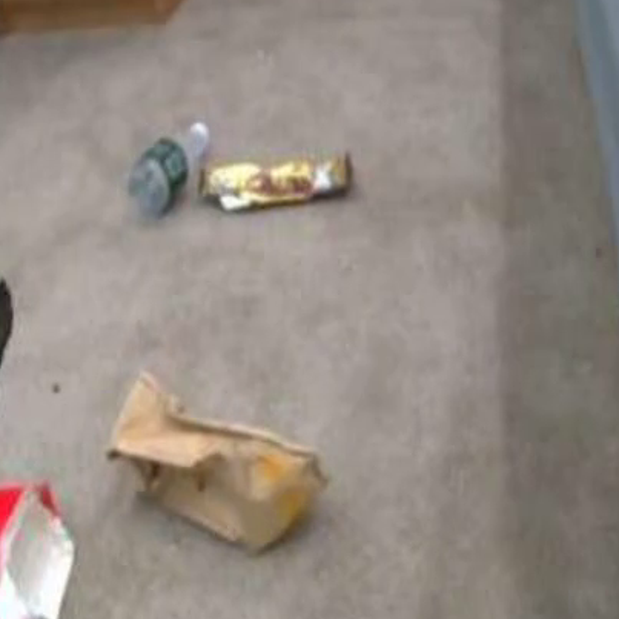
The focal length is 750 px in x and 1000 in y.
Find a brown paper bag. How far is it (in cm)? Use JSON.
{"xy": [241, 481], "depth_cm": 59.7}
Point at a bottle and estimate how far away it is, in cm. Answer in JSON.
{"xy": [158, 174], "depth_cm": 99.9}
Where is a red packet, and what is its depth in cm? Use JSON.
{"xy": [16, 547], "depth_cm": 58.0}
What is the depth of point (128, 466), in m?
0.714
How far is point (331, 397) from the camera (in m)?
0.745
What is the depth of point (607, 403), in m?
0.694
